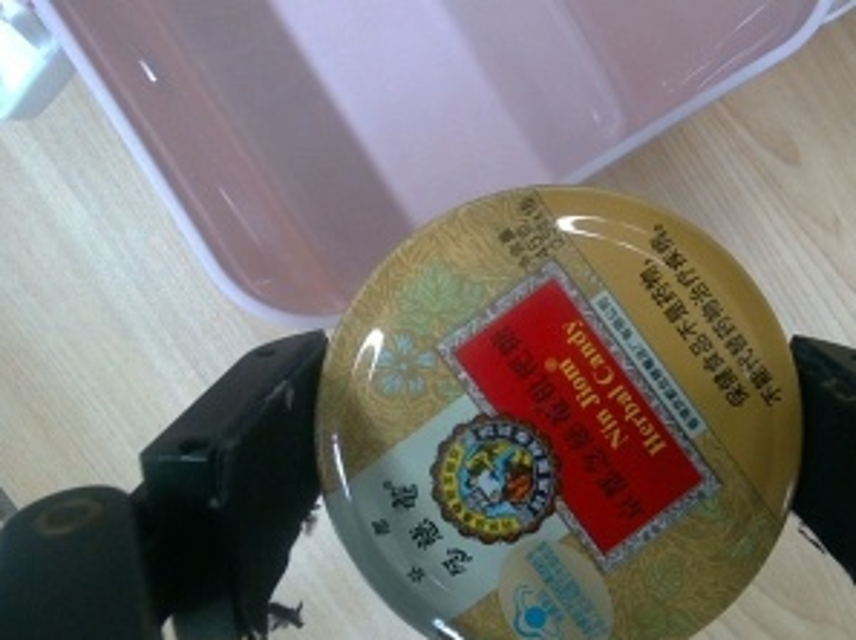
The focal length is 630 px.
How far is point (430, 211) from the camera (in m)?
0.257
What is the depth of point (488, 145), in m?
0.257
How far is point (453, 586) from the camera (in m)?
0.084
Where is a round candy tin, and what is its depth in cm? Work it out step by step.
Location: (560, 416)
Endpoints: (318, 429), (799, 429)
Apparent size = 799 − 318 = 481 px
Physical size ≈ 6.5 cm
Distance = focal length × physical size ÷ apparent size = 630 × 6.5 ÷ 481 = 8.5 cm
